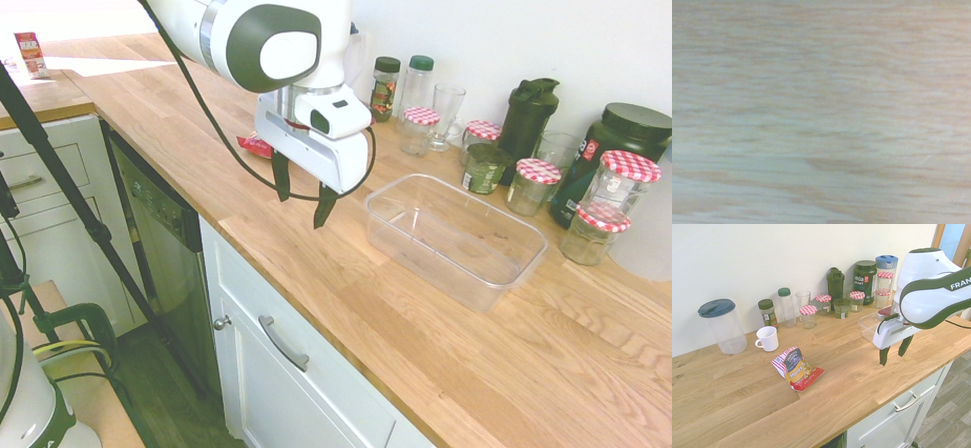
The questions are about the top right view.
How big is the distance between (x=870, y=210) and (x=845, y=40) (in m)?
0.057

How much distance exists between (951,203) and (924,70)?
4.5cm

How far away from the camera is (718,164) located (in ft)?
0.691

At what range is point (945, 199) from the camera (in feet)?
0.710

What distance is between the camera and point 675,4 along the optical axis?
0.214m

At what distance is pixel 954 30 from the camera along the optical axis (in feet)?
0.728

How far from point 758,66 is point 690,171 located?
42mm

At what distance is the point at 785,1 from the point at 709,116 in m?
0.046

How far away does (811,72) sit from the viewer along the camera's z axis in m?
0.216

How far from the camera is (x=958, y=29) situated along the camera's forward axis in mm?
222

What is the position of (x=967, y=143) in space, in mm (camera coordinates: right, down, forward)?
(48, 11, 219)

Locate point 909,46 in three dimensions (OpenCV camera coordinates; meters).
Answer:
(0.029, -0.022, 0.220)

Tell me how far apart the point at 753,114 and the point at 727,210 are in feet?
0.109

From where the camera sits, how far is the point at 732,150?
0.211 meters

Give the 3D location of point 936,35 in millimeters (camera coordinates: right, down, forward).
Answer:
(38, -25, 221)

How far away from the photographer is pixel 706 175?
8.26 inches

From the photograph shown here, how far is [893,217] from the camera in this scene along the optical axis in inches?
8.43

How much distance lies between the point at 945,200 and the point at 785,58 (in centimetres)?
7.1
